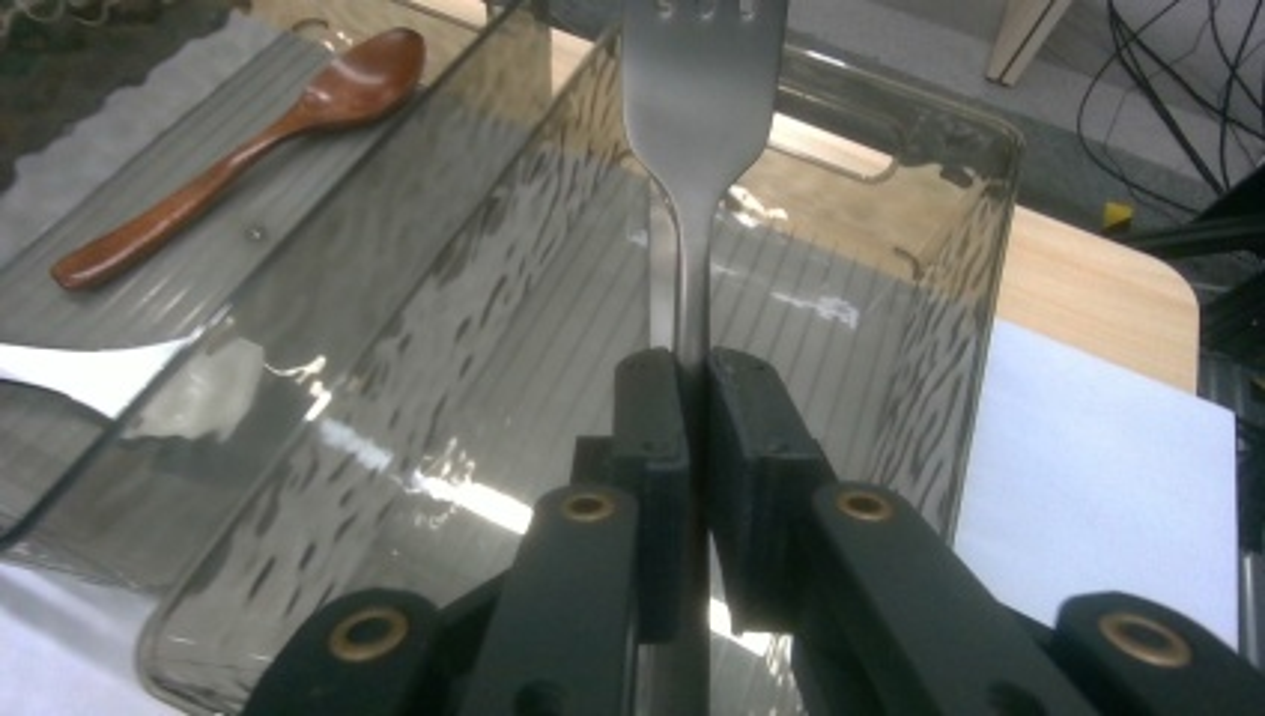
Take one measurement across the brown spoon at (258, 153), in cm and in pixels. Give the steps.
True size ~ 17.9 cm
Opposite edges: (62, 285), (422, 45)
Size in pixels = sqrt((422 - 62)**2 + (285 - 45)**2) = 433 px
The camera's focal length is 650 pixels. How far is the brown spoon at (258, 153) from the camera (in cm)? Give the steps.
Depth = focal length * true size / size in pixels = 650 * 17.9 / 433 = 26.9 cm
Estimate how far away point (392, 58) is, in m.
0.30
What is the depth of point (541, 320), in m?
0.26
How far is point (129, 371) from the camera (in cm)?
22.6
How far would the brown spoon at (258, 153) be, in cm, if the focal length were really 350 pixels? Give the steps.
Depth = focal length * true size / size in pixels = 350 * 17.9 / 433 = 14.5 cm
